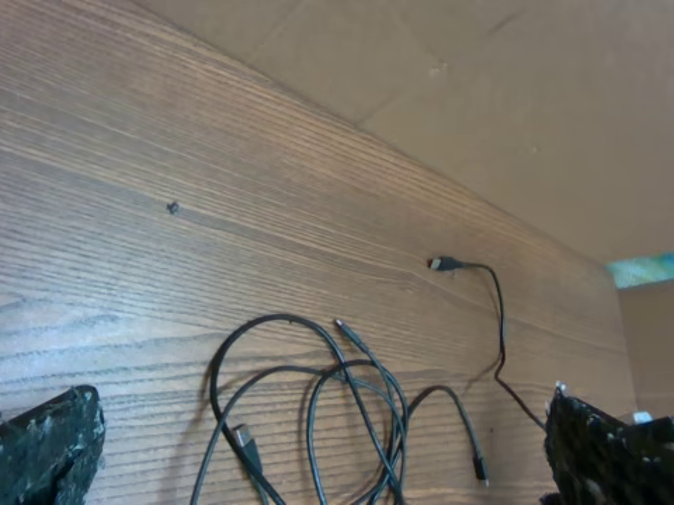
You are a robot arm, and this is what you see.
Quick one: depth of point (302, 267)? Roughly 42.2cm.
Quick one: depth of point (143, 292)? Roughly 32.2cm.
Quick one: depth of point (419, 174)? Roughly 58.0cm.
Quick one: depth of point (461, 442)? Roughly 50.7cm.
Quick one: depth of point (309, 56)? Roughly 42.9cm.
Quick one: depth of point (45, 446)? Roughly 7.6cm.
